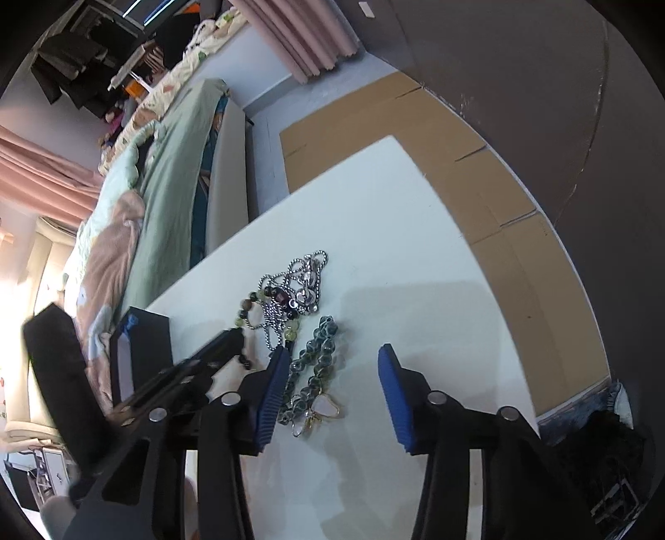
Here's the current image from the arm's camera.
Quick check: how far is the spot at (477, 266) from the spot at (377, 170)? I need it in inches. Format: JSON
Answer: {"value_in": 4.3}
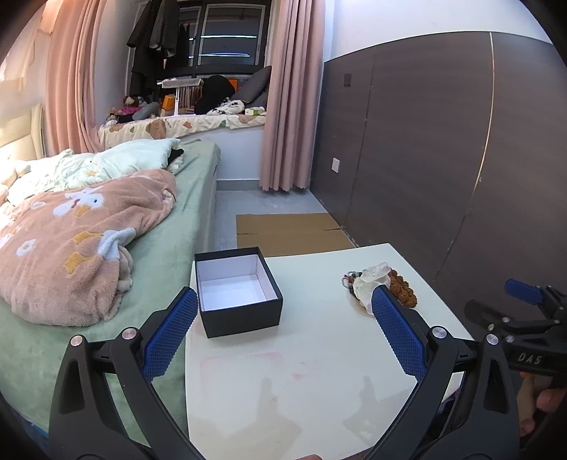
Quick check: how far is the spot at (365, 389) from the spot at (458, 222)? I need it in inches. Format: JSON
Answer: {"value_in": 26.3}
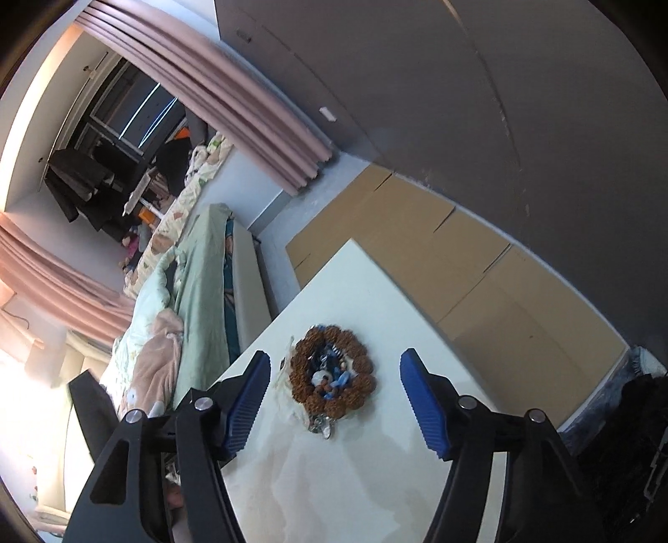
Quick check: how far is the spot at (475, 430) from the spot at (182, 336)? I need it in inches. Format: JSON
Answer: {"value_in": 30.8}
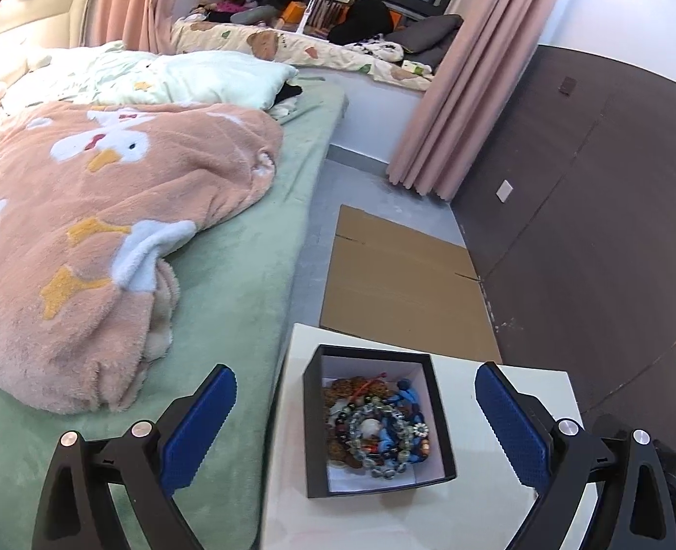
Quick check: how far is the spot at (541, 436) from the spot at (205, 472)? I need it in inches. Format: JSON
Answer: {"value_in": 9.1}
